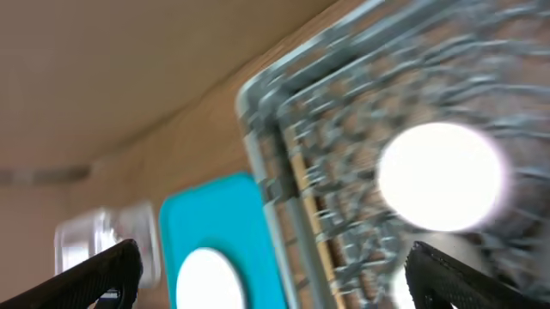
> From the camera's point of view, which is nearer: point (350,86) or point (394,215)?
Of point (394,215) and point (350,86), the one nearer the lens is point (394,215).
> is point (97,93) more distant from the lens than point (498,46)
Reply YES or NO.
YES
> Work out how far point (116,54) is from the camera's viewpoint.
The range from the camera to point (116,54) is 0.421m.
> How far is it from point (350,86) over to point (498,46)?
Point (350,86) and point (498,46) sit about 0.166m from each other.
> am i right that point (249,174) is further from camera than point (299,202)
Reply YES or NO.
YES
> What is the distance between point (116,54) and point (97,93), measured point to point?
Taking depth into account, point (116,54) and point (97,93) are 0.126m apart.
